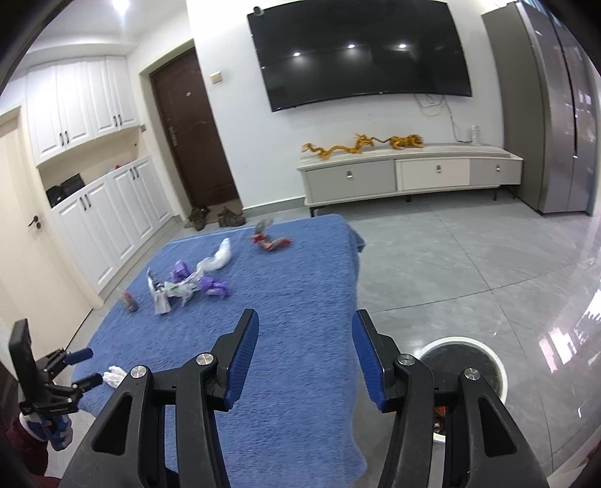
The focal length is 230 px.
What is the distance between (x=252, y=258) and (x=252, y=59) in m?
1.64

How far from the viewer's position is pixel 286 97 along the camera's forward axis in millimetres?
1332

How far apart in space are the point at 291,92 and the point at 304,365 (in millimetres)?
1639

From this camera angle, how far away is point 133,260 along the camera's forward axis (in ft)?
5.99

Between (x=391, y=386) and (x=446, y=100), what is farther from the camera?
(x=446, y=100)

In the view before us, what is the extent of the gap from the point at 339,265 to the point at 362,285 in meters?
0.64

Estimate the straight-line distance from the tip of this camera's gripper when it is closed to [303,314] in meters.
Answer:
0.22

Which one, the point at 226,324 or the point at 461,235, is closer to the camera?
the point at 226,324

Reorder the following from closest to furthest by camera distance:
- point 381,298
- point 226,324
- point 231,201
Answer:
point 226,324 → point 381,298 → point 231,201

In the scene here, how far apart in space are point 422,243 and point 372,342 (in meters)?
1.24

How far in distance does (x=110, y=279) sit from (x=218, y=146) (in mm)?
1759

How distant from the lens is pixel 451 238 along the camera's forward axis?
1.13 metres

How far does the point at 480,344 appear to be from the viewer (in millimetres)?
383

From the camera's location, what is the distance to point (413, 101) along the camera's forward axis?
129.0cm

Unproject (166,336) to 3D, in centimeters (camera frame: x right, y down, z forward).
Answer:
(-25.4, 14.8, 35.3)

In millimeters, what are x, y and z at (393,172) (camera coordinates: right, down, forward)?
(581, -545, 1376)

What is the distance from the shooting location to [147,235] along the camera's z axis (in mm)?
2059

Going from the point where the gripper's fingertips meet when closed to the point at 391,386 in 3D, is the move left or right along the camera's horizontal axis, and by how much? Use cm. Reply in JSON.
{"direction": "right", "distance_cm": 2.9}

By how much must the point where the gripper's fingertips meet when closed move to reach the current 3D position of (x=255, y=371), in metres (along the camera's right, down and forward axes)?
(-0.066, 0.116, 0.143)

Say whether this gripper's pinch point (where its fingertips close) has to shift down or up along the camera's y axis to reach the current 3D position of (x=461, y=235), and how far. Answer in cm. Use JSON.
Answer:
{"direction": "up", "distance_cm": 15.3}

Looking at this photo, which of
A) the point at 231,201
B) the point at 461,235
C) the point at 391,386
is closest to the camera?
the point at 391,386

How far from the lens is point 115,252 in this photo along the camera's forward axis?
5.266ft

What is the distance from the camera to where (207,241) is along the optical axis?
633mm

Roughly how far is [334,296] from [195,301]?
0.902 ft

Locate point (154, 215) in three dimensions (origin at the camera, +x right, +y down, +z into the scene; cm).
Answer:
(-168.6, -45.1, 217.6)

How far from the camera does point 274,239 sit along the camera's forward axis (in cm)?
55.2

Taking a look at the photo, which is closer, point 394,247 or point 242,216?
point 394,247
